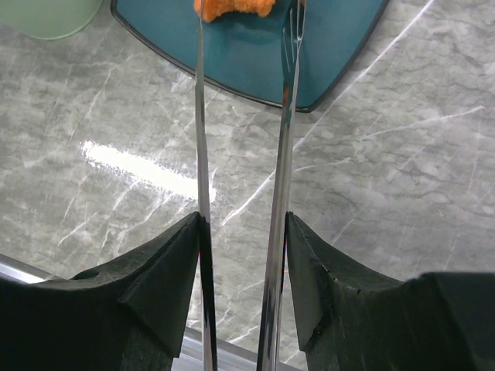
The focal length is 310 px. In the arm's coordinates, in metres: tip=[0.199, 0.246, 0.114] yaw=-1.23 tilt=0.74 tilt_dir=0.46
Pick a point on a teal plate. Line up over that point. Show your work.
Teal plate: at (243, 57)
Where the gripper would land: (261, 188)
Offset right in the picture ≈ -0.012 m
Offset up in the picture ≈ 0.100 m
Picture right, in the arm's axes = (cos(yaw), sin(yaw)) = (cos(-1.23), sin(-1.23)) = (0.334, -0.942)
Picture up, in the arm's axes = (-sin(yaw), cos(yaw)) = (0.942, 0.334)
Move = offset right · picture right + offset up · picture up = -0.012 · (0.334, -0.942) + 0.100 · (0.942, 0.334) = (0.090, 0.045) m
New position = tip + move = (0.199, 0.246) + (0.090, 0.045) = (0.289, 0.291) m
Distance to move = √(0.090² + 0.045²) = 0.101 m
Lined up to begin with (within 0.02 m)? 0.101 ≥ 0.02, so no
